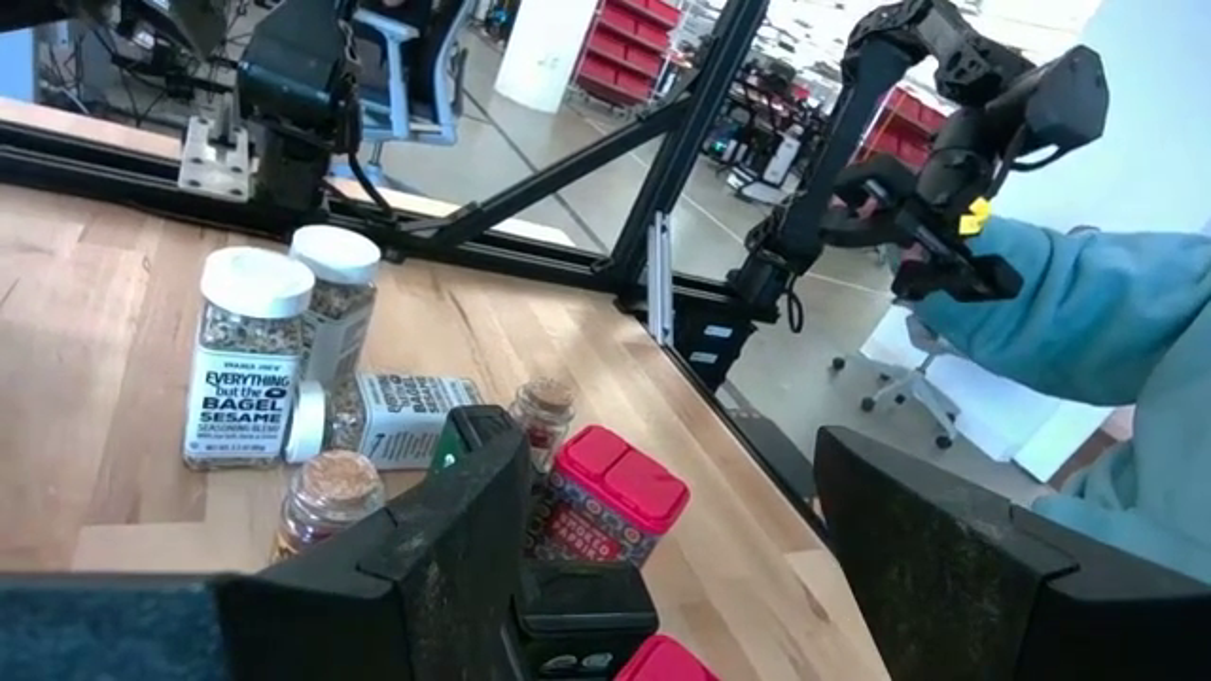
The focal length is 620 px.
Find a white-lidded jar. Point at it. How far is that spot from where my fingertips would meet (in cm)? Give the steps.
Where the fingertips would meet: pixel (666, 454), depth ≈ 11.0 cm
White-lidded jar: pixel (258, 282), depth ≈ 27.5 cm
Ahead = object depth − fingertip depth = 27.5 − 11.0 = 16.5 cm
Right of the fingertips ≈ -16.9 cm
Down from the fingertips ≈ -4.8 cm
Total distance = √(ahead² + right² + down²) = √(16.5² + (-16.9)² + (-4.8)²) = 24.1 cm
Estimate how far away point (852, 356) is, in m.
3.42
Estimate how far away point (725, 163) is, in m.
4.78
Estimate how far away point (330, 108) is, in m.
0.48
